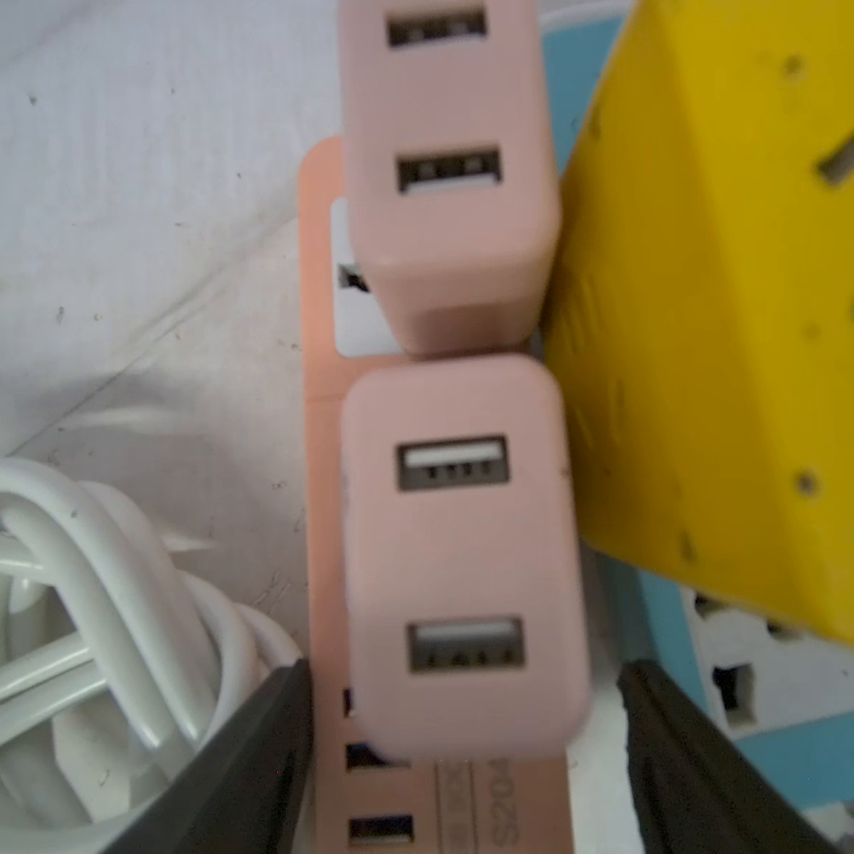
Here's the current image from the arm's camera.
Q1. how to center the jaws on the yellow cube socket at x=851, y=304? left or right, up or down, how much
A: 3.6 centimeters to the left, 7.7 centimeters up
B: 3.6 centimeters to the right, 7.7 centimeters up
C: 3.6 centimeters to the left, 7.7 centimeters down
D: 3.6 centimeters to the right, 7.7 centimeters down
A1. B: 3.6 centimeters to the right, 7.7 centimeters up

Q2. how to center the jaws on the orange power strip at x=438, y=808? left or right, up or down, how much
A2. 0.5 centimeters to the left, 1.4 centimeters down

